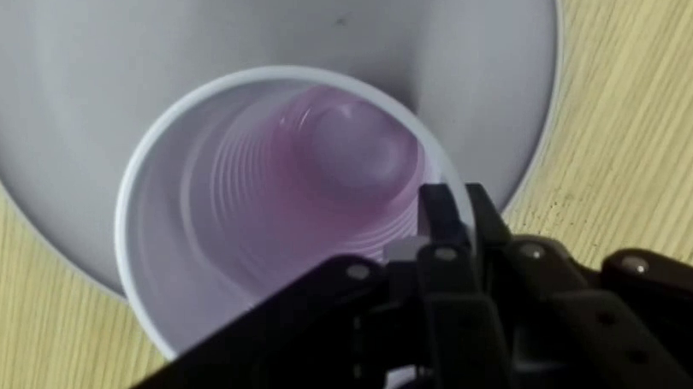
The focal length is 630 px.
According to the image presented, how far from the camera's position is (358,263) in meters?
0.124

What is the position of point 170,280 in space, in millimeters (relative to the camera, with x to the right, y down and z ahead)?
(-49, 24, 175)

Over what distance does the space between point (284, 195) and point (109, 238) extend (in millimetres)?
117

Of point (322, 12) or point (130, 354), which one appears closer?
point (322, 12)

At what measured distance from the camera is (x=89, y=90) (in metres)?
0.288

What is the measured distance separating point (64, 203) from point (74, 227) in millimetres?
13

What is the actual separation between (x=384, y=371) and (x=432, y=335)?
0.034 metres

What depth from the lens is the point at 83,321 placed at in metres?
0.331

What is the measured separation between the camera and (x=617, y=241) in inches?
11.71

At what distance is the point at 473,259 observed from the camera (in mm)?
130

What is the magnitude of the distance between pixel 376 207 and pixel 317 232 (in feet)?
0.100

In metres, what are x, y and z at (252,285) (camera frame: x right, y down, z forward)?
(-0.030, 0.029, 0.202)

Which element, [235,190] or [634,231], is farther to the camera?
[634,231]

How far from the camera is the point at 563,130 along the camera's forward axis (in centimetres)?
28.2

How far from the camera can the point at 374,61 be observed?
276 millimetres

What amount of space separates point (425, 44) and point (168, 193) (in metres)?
0.143

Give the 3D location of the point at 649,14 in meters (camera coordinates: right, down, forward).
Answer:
(0.128, -0.077, 0.264)

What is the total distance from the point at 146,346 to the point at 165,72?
5.77 inches

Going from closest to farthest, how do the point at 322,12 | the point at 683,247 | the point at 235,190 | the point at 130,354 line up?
the point at 235,190 < the point at 322,12 < the point at 683,247 < the point at 130,354

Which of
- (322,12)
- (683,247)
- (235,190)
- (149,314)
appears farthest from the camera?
(683,247)

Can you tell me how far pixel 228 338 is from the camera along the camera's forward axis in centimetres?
10.4

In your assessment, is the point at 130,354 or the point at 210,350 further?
the point at 130,354

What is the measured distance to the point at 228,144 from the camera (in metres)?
0.205
